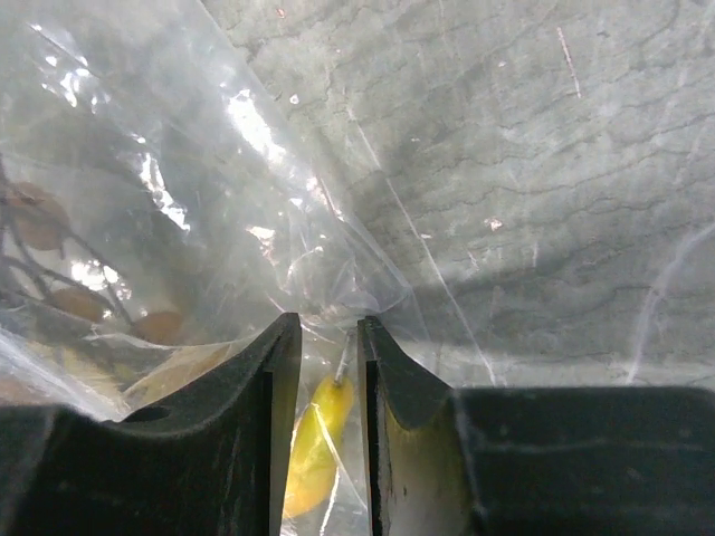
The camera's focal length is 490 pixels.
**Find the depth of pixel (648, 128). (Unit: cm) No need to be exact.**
The depth is 9 centimetres.

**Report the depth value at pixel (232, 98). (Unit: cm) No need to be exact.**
It's roughly 12 centimetres from the lens.

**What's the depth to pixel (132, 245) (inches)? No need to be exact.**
It's 7 inches away.

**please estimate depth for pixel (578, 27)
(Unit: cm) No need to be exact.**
9 centimetres or so.

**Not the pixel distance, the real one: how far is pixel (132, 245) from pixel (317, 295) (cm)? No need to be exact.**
It's about 8 centimetres.

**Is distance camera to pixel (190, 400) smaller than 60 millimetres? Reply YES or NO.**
NO.

